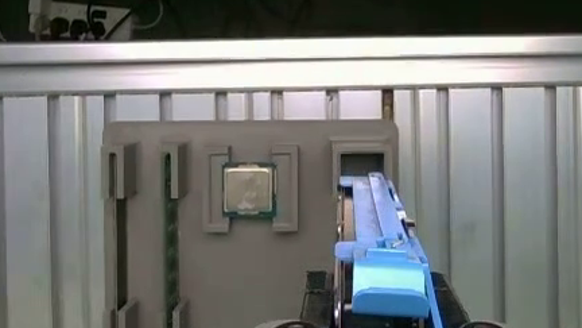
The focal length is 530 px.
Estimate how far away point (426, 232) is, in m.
0.387
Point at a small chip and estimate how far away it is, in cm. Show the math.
Position in the image: (248, 181)
Edge pixels: (249, 164), (249, 216)
Apparent size = 216 - 164 = 52 px
True size ≈ 3.6 cm
Distance = focal length * true size / apparent size = 530 * 3.6 / 52 = 36.7 cm
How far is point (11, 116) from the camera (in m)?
0.377
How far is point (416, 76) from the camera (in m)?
0.387
